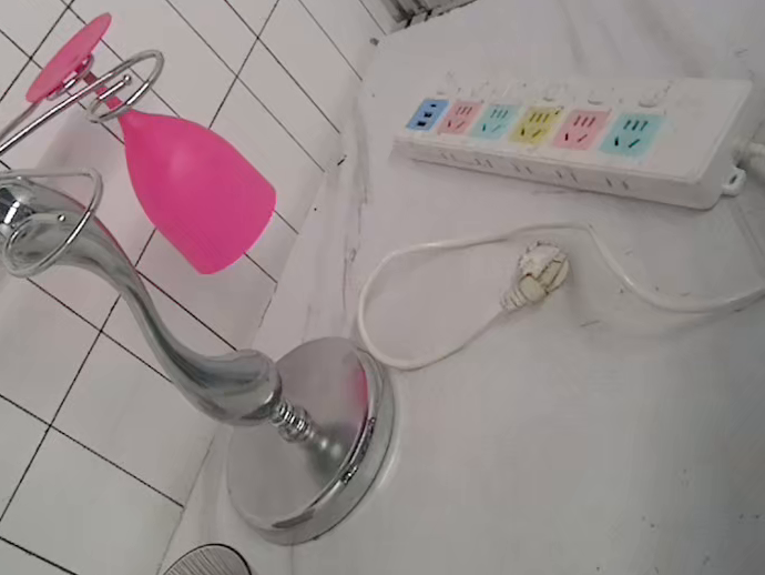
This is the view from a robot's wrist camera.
**Question:** State which way the power strip must move sideways for it to be horizontally centred in the photo.
**Answer:** left

**Question:** Check this for me: is the power strip wider than 100 mm? Return a boolean.
**Answer:** false

